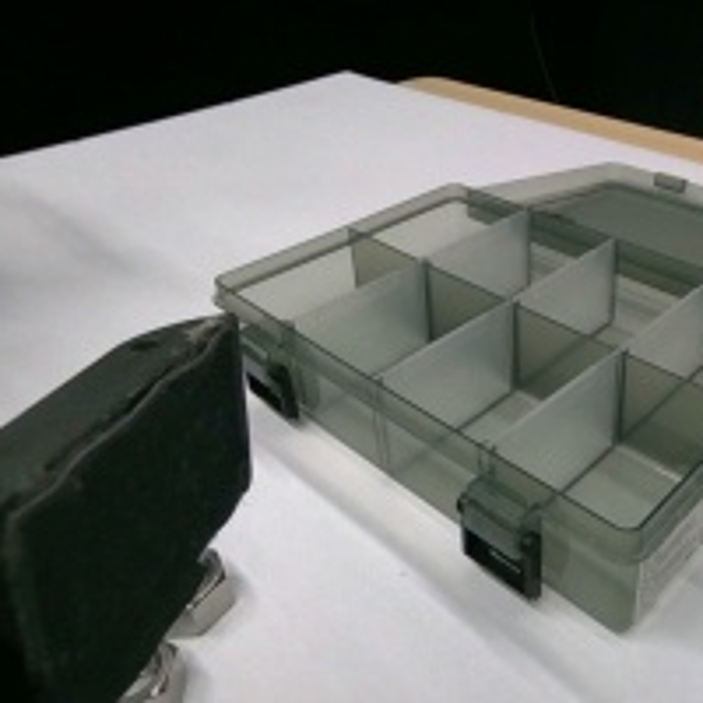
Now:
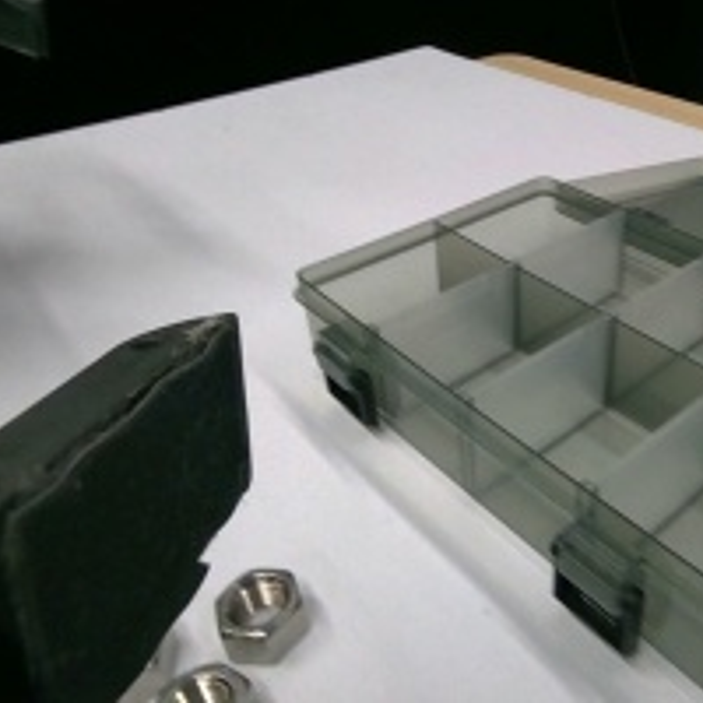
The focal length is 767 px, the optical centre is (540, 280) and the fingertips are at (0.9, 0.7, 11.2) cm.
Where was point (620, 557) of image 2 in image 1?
[516, 504]
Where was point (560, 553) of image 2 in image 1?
[465, 509]
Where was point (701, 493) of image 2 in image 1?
[602, 458]
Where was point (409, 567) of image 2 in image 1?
[330, 542]
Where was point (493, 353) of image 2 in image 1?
[409, 345]
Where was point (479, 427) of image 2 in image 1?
[389, 404]
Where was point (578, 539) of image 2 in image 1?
[479, 493]
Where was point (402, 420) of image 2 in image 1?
[321, 411]
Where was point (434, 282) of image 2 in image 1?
[349, 283]
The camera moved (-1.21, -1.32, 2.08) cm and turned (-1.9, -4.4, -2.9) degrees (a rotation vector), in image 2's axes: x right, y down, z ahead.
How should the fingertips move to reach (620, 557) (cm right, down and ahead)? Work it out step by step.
Same point in image 1: (516, 504)
Lens distortion: small
Corrected for the turn = (516, 504) rotated by (1.9, 4.4, 2.9) degrees = (564, 477)
Parallax in y = 477 - 557 = -80 px
Pixels from centre = 477 - 280 = 197 px
Depth = (focal length * move down - pixels from centre * move ahead) / parallax = (767 * (-1.32) - 197 * 2.08) / (-80) = (-1012.44 - 409.76) / (-80) = -1422.2 / (-80) = 17.8 cm
Right of the camera = (x - centre x) * depth / focal length = (620 - 540) * 17.8 / 767 = 1.9 cm
Down from the camera = (y - centre y) * depth / focal length = (557 - 280) * 17.8 / 767 = 6.4 cm
Offset = (right, down, depth) - fingertips = (1.9, 6.4, 17.8) - (0.9, 0.7, 11.2) = (1.0, 5.7, 6.6) cm
Between the fingers? no
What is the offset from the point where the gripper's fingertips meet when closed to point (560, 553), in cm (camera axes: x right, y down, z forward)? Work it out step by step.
Same point in image 1: (465, 509)
Lens distortion: small
Corrected for the turn = (465, 509) rotated by (1.9, 4.4, 2.9) degrees = (514, 478)
Parallax in y = 478 - 553 = -75 px
Pixels from centre = 478 - 280 = 198 px
Depth = (focal length * move down - pixels from centre * move ahead) / parallax = (767 * (-1.32) - 198 * 2.08) / (-75) = (-1012.44 - 411.84) / (-75) = -1424.28 / (-75) = 19.0 cm
Right of the camera = (x - centre x) * depth / focal length = (560 - 540) * 19.0 / 767 = 0.5 cm
Down from the camera = (y - centre y) * depth / focal length = (553 - 280) * 19.0 / 767 = 6.8 cm
Offset = (right, down, depth) - fingertips = (0.5, 6.8, 19.0) - (0.9, 0.7, 11.2) = (-0.4, 6.1, 7.8) cm
Between the fingers? no
